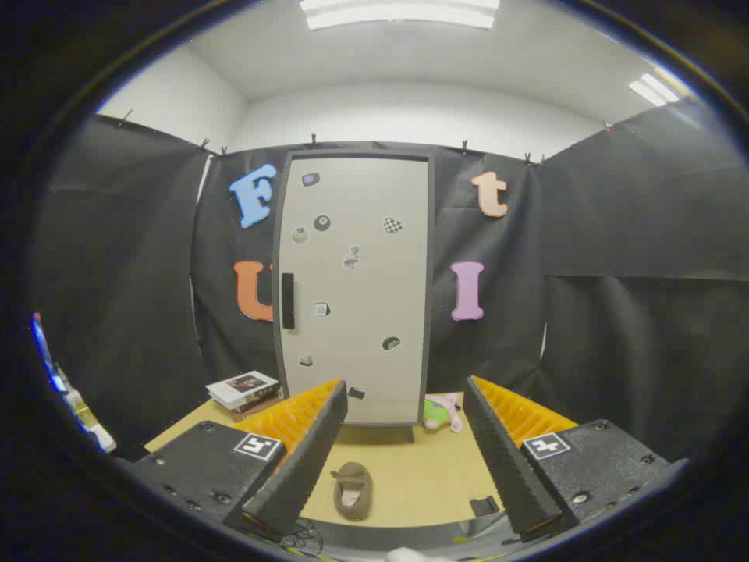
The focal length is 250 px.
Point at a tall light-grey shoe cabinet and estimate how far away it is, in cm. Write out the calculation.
Location: (355, 289)
Edges: (277, 286), (426, 292)
Size in the image = √((426 - 277)² + (292 - 286)²) = 149 px
True size ≈ 36.6 cm
Depth = focal length × true size / size in the image = 250 × 36.6 / 149 = 61.4 cm
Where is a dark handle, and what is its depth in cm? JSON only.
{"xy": [288, 300], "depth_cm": 57.3}
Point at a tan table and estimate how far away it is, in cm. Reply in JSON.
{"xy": [431, 468], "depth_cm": 51.2}
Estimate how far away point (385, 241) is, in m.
0.588
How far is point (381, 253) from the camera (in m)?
0.588
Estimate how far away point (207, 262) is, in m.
0.981
